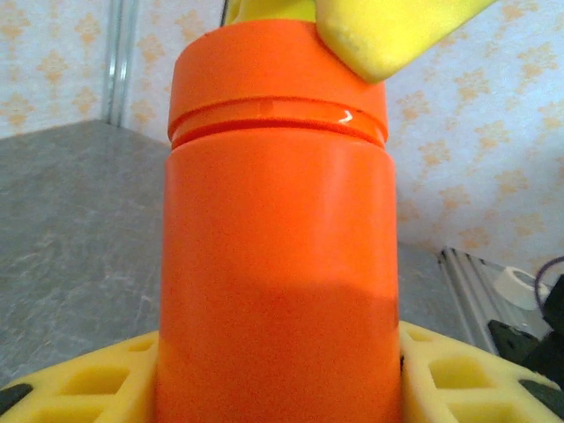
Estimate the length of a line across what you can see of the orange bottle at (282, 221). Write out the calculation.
Real size ≈ 4.6 cm
Edge pixels: (165, 221), (395, 221)
Apparent size = 395 - 165 = 230 px
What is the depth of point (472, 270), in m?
0.621
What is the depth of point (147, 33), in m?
0.648
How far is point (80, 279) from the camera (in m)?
0.329
